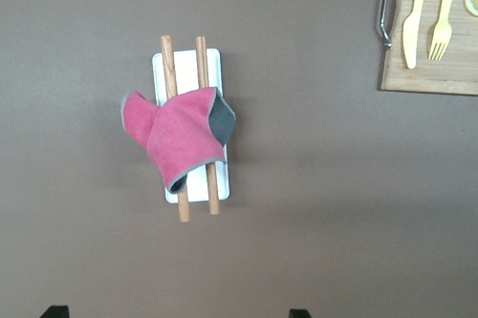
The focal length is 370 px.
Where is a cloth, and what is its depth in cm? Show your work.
Position in the image: (184, 133)
Edge pixels: (146, 148), (221, 95)
Size in pixels = √((221 − 146)² + (148 − 95)²) = 92 px
Real size ≈ 12.4 cm
Depth = focal length × real size ÷ size in pixels = 370 × 12.4 ÷ 92 = 49.9 cm
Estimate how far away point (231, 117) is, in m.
0.523
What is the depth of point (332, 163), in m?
0.616
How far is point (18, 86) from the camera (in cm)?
60.0
